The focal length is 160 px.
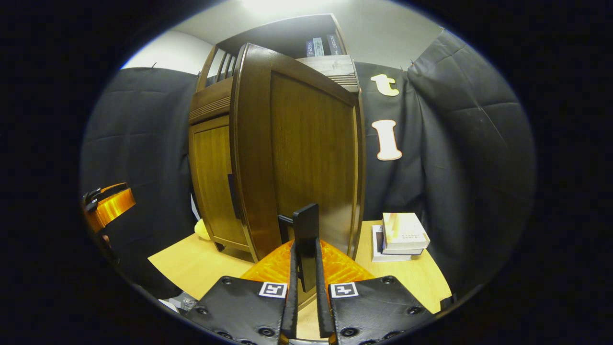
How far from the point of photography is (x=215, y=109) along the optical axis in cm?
37.0

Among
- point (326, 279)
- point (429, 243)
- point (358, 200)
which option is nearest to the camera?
point (326, 279)

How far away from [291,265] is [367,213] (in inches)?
44.63

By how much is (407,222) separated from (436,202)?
0.370 meters

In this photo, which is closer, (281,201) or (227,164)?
(281,201)

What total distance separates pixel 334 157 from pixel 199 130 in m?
0.455

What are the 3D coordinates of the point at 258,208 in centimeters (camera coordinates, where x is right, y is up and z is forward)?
(-4.6, -3.4, 13.3)

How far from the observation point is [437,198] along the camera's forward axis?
680 mm

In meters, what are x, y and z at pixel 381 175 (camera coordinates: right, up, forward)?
(0.532, 0.004, 1.017)

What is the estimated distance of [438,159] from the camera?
682 mm

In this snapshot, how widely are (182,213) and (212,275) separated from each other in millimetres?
763

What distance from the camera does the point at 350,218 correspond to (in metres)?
0.351

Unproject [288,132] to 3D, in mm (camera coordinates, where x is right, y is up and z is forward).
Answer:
(-21, 53, 158)

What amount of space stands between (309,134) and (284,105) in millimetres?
55

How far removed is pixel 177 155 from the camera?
797 mm

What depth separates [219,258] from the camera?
0.480 m

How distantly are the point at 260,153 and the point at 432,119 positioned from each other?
1.107 m

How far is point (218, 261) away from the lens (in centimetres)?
46.3

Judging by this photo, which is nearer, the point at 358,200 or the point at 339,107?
the point at 339,107

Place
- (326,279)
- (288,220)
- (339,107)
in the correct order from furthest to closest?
(339,107), (288,220), (326,279)

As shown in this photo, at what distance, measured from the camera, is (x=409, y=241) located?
1.377ft

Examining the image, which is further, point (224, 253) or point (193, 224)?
point (193, 224)

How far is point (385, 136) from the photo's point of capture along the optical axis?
0.973 metres
